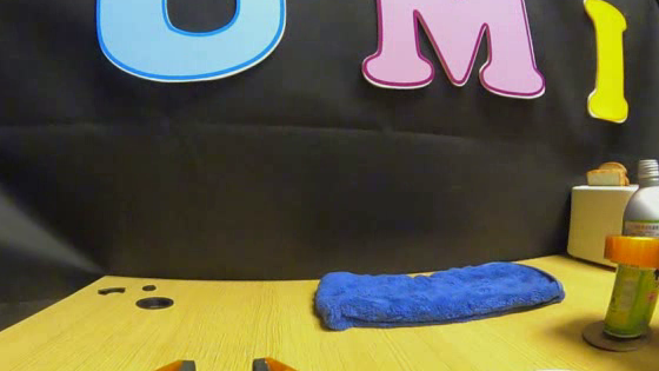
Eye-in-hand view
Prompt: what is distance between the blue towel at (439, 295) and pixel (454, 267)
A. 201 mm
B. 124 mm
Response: A

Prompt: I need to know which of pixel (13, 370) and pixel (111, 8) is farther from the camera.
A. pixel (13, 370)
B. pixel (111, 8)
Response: B

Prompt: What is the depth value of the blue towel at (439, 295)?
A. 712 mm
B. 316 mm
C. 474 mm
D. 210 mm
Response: C

